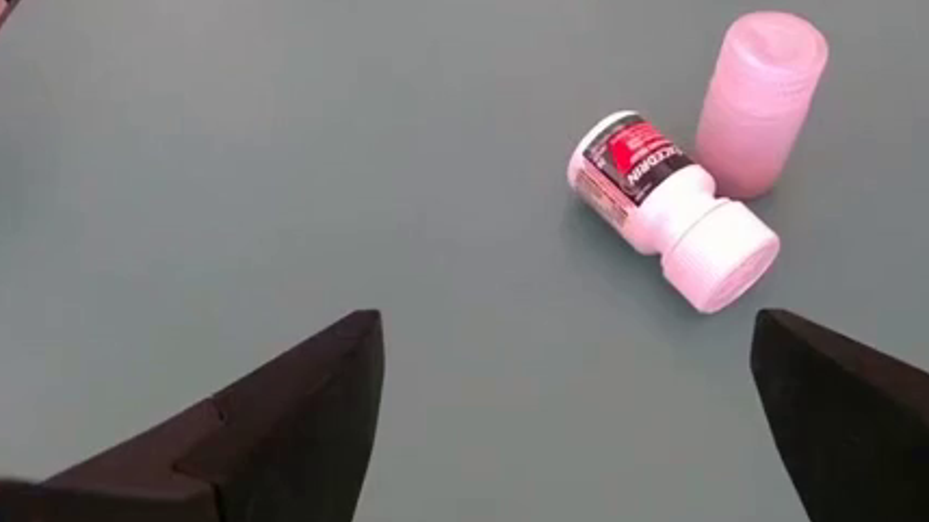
Do I correct left or right to get aligned with the red label at x=635, y=154? Answer: right
What's the depth to the red label at x=635, y=154 (cm)? Just the number. Answer: 22.5
